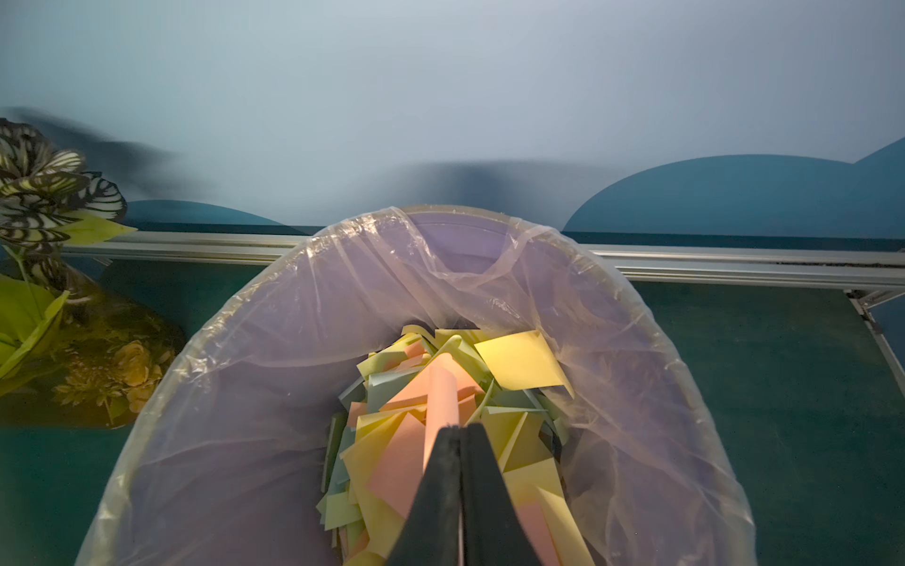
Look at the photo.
the purple bin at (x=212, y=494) vertical displacement from TCP boresight, wrist camera - 7.6cm down
